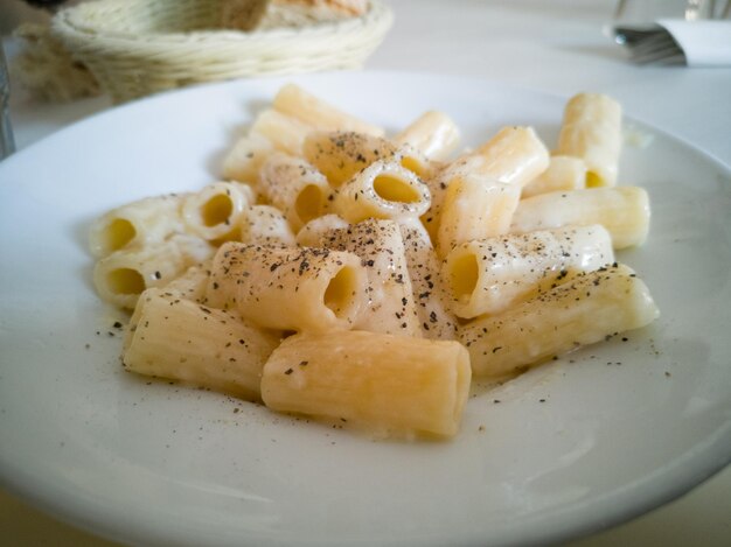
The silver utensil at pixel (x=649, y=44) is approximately 0.02 m in width.
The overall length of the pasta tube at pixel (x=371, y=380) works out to 0.05 m.
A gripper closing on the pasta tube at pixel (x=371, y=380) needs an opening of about 0.02 m.
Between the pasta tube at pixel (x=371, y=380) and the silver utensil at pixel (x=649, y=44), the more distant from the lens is the silver utensil.
